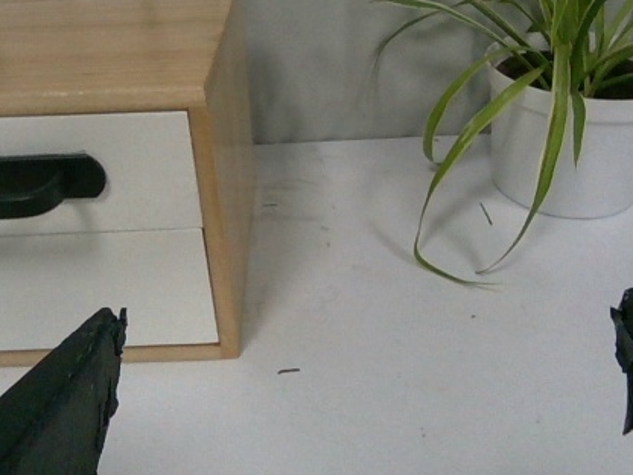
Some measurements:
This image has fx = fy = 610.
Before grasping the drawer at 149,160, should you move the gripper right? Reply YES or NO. NO.
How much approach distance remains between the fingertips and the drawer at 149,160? 23.2 centimetres.
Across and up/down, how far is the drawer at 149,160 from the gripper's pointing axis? Left: 9.2 centimetres / down: 9.9 centimetres.
